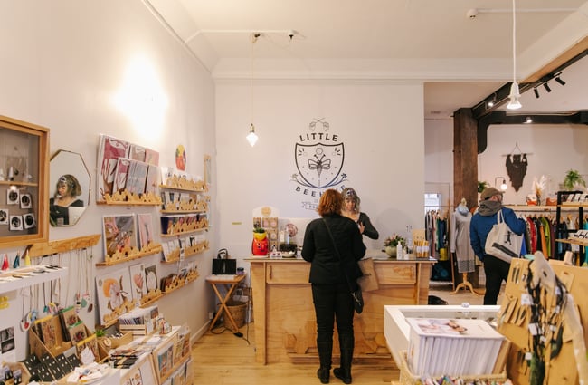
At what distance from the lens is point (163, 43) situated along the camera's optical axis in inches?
138

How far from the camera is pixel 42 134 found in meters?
1.86

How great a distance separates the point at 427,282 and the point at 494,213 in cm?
122

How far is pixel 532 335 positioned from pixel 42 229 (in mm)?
2138

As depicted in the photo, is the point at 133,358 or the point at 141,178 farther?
the point at 141,178

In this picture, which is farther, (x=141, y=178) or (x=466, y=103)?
(x=466, y=103)

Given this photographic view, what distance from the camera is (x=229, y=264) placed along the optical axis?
4.84 metres

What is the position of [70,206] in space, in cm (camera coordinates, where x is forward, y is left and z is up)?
(215, 129, -8)

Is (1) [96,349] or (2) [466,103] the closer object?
(1) [96,349]

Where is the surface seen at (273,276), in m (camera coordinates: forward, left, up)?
(3.57, 0.19, -0.80)

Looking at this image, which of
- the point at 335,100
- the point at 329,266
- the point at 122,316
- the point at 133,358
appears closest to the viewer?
the point at 133,358

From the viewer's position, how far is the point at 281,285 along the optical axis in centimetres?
359

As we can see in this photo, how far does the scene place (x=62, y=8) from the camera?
6.95ft

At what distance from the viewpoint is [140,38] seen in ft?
10.0

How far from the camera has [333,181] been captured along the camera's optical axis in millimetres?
5086

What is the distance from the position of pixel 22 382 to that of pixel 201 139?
3264mm

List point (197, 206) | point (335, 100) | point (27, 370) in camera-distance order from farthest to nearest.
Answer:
point (335, 100), point (197, 206), point (27, 370)

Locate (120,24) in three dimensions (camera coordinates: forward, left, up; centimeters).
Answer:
(275, 128, 123)

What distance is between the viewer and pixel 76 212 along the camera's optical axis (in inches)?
86.4

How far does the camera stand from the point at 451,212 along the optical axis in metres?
7.34

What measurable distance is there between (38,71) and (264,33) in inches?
107

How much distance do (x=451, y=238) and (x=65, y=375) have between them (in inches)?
252

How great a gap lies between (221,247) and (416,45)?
3568mm
